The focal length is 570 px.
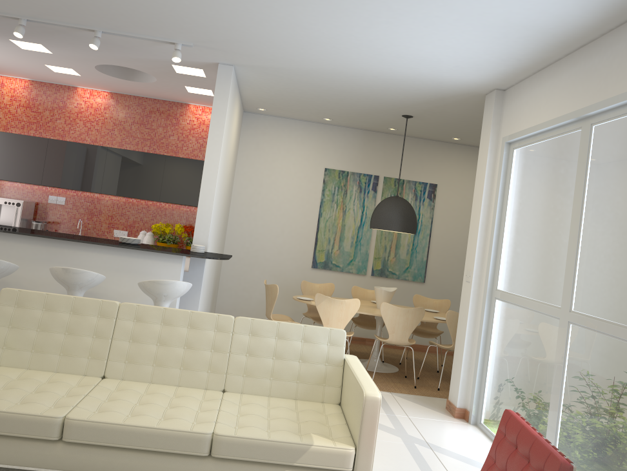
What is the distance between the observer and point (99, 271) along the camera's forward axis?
17.3 ft

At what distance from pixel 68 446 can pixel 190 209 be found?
5.54m

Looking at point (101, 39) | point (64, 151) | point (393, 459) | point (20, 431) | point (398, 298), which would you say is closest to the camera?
point (20, 431)

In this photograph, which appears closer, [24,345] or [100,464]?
[100,464]

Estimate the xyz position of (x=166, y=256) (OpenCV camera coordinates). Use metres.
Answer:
(-1.36, 0.19, 5.31)

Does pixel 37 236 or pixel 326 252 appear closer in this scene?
pixel 37 236

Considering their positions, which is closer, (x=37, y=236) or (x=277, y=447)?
(x=277, y=447)

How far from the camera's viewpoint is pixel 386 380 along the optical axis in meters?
6.66

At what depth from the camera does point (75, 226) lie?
8.26 metres

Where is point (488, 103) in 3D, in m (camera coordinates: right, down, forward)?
(1.75, -1.32, 5.66)

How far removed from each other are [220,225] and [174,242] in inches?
42.3

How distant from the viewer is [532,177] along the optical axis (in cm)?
485

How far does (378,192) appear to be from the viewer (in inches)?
339

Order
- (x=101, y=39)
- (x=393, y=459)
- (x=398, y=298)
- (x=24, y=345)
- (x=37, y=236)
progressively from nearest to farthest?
(x=24, y=345) → (x=393, y=459) → (x=37, y=236) → (x=101, y=39) → (x=398, y=298)

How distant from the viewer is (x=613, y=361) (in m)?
3.49

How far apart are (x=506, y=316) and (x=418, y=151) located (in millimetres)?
4101

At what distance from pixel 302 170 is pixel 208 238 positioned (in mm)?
2889

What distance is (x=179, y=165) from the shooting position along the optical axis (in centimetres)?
802

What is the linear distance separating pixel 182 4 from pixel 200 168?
3.80 metres

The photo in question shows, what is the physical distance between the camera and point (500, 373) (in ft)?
16.5

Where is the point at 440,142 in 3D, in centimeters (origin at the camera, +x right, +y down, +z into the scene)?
(195, -142, 866)

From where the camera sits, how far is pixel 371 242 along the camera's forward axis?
8603mm

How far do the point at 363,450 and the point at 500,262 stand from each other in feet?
8.95
